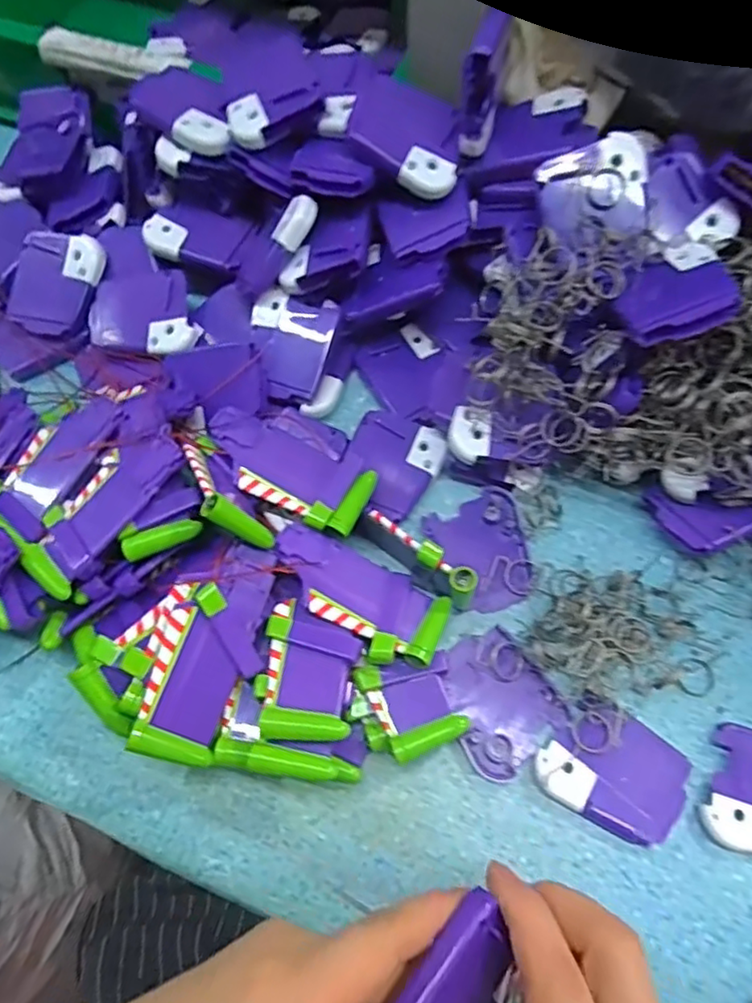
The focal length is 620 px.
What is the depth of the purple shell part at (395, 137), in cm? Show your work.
Opposite edges: (351, 110), (457, 163)
Real span ≈ 6.2 cm
Span in the image = sqrt((457 - 351)^2 + (163 - 110)^2) = 119 px
Distance from the camera = focal length * real span / span in the image = 620 * 6.2 / 119 = 32.3 cm
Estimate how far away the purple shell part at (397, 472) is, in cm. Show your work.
Opposite edges: (433, 427), (377, 510)
Real span ≈ 5.5 cm
Span in the image = sqrt((433 - 377)^2 + (510 - 427)^2) = 100 px
Distance from the camera = focal length * real span / span in the image = 620 * 5.5 / 100 = 34.1 cm
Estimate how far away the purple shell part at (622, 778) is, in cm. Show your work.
Opposite edges: (548, 740), (679, 816)
Real span ≈ 7.0 cm
Span in the image = sqrt((679 - 548)^2 + (816 - 740)^2) = 151 px
Distance from the camera = focal length * real span / span in the image = 620 * 7.0 / 151 = 28.7 cm
